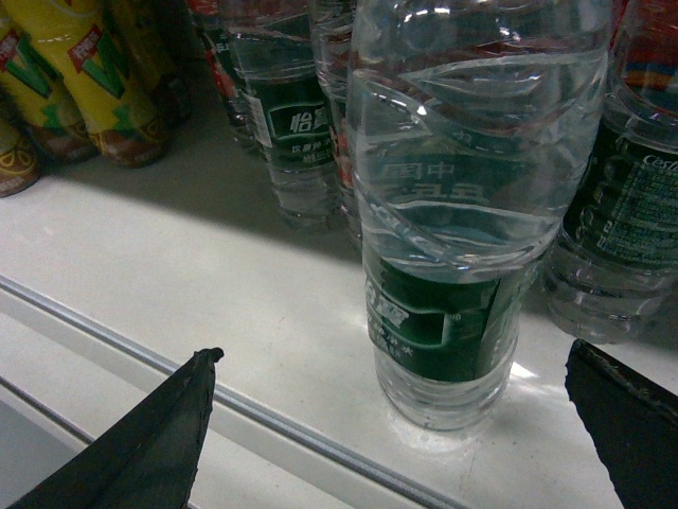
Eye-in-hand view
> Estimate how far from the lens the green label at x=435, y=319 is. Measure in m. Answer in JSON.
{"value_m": 0.120}
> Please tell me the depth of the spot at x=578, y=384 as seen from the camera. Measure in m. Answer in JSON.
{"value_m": 0.094}
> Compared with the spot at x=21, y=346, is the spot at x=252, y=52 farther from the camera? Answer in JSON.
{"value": false}
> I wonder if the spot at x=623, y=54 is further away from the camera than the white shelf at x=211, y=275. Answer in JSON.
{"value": false}
